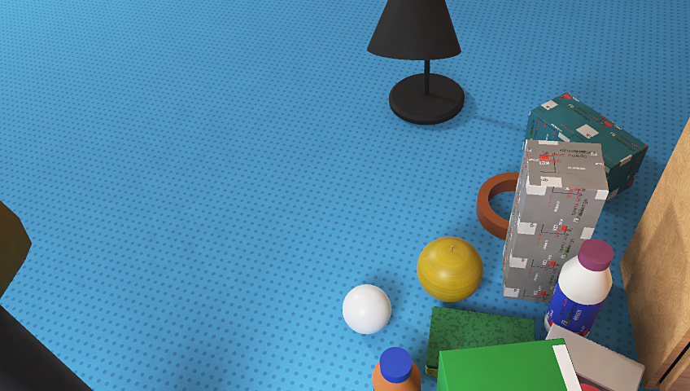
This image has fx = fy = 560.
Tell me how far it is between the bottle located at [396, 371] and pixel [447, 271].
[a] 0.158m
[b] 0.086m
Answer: a
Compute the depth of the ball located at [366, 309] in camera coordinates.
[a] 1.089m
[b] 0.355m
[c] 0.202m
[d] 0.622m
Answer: d
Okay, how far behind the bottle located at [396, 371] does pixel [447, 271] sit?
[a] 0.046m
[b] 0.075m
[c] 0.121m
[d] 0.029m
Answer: c
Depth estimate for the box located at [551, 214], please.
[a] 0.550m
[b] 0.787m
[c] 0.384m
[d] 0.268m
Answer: a
